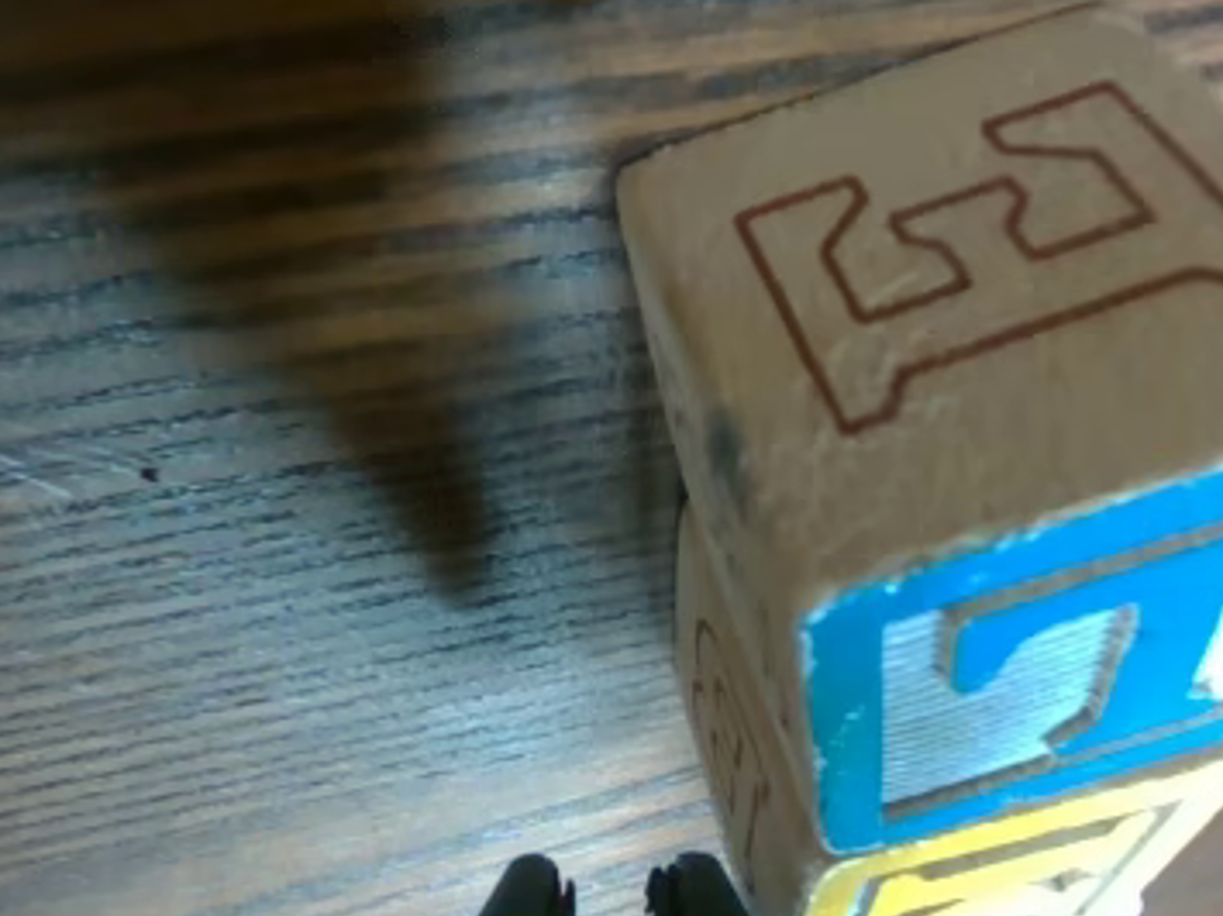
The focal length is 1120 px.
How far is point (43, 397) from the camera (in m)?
0.065
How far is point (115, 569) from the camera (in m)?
0.078
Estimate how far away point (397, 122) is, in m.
0.057
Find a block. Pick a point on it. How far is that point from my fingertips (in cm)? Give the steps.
Where the fingertips would meet: at (587, 912), depth ~ 9.5 cm
Block: at (1086, 411), depth ~ 4.5 cm
Forward = object depth - fingertip depth = 4.5 - 9.5 = -5.0 cm
Right of the fingertips ~ 2.1 cm
Down from the fingertips ~ -3.8 cm
Straight-line distance = sqrt(forward**2 + right**2 + down**2) = sqrt((-5.0)**2 + 2.1**2 + (-3.8)**2) = 6.6 cm
